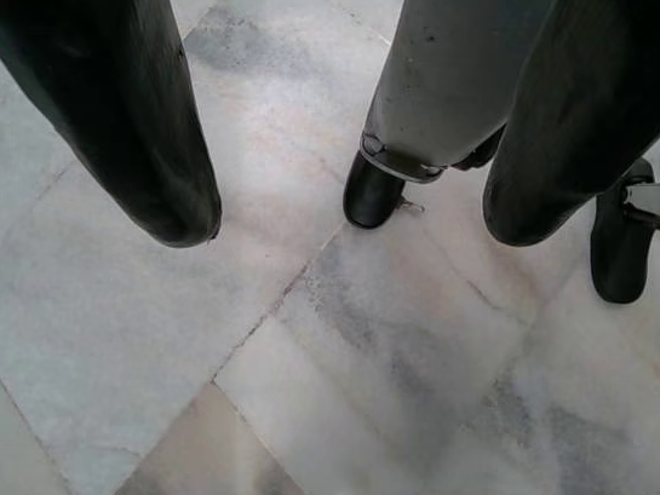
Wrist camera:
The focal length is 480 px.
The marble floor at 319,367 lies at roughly 600 millimeters from the camera.
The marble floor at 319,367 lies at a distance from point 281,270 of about 130 millimeters.
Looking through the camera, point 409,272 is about 608 millimeters away.
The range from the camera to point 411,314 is 604 millimeters.
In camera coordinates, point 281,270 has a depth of 611 millimeters.
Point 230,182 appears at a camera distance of 621 millimeters.
